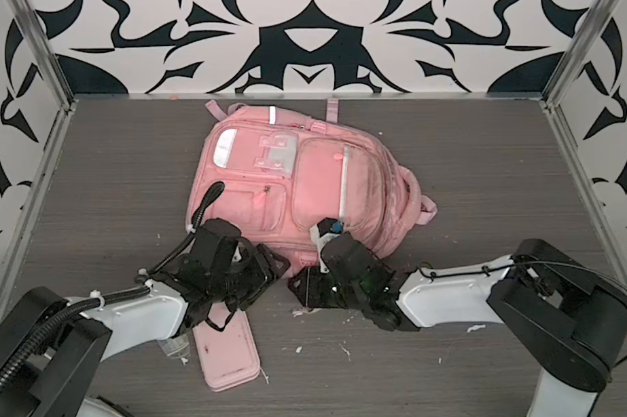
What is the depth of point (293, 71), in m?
1.238
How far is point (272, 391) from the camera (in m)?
0.821
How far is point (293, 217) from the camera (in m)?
0.955
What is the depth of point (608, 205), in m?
1.099
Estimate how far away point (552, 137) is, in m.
1.207
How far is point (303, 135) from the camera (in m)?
1.100
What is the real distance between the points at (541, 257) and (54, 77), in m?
1.085
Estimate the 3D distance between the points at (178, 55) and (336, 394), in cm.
78.8
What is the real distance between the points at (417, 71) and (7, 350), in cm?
103.2
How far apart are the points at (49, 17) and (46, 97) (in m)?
0.210
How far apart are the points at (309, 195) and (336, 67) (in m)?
0.394
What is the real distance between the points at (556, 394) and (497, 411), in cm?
27.5
